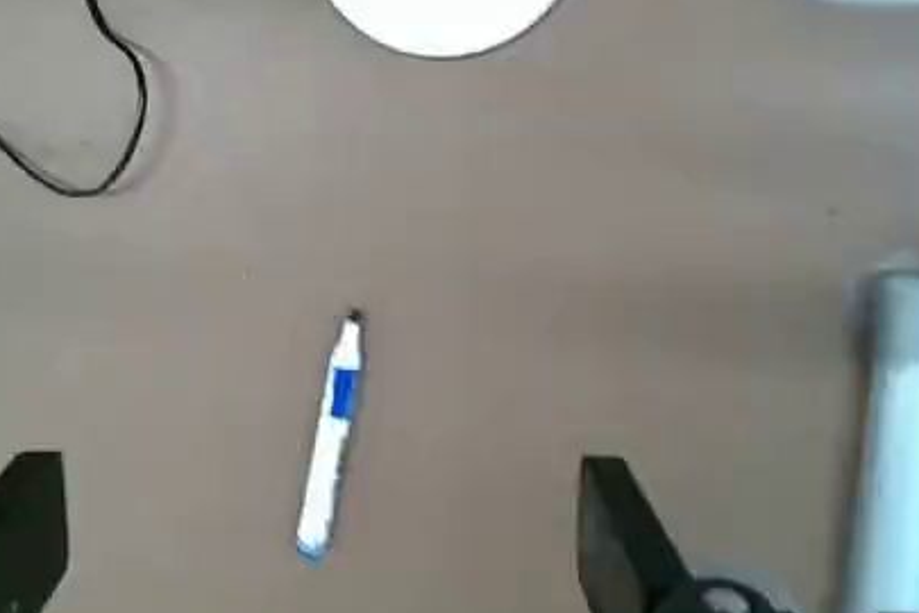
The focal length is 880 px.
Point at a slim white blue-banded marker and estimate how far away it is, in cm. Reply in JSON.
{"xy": [341, 380], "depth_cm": 45.8}
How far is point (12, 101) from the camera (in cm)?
48.4
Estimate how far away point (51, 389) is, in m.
0.492
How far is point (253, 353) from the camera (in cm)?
47.5
